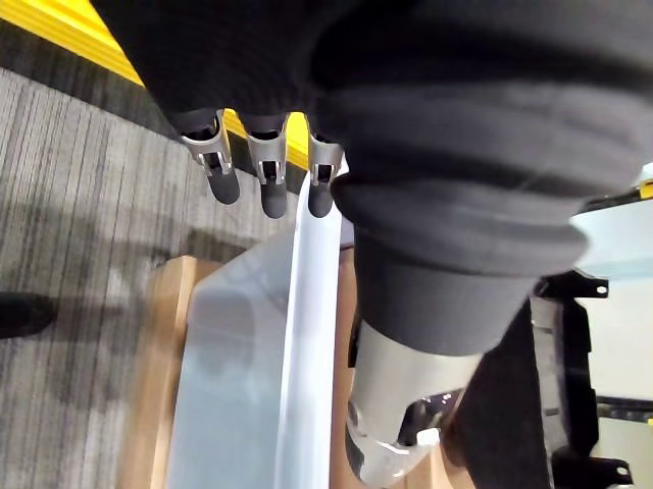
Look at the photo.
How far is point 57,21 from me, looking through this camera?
Its depth is about 39.9 centimeters.
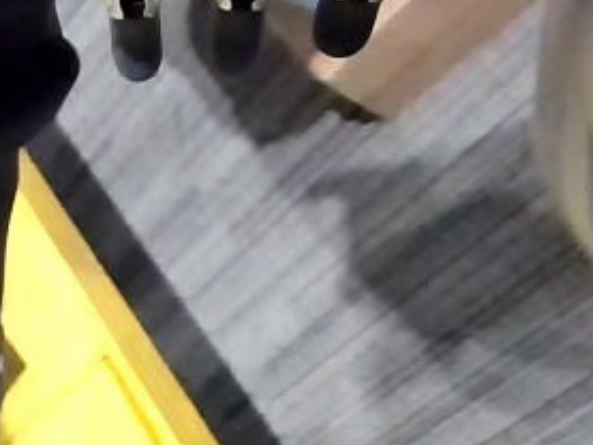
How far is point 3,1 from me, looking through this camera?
Its depth is about 4.8 centimeters.
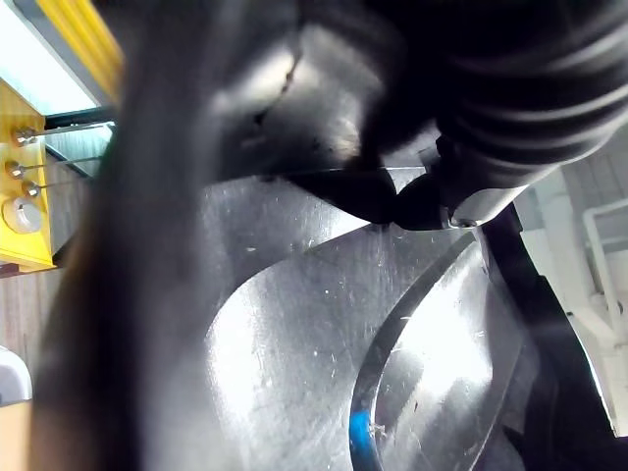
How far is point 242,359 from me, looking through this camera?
Its depth is about 7.7 centimeters.
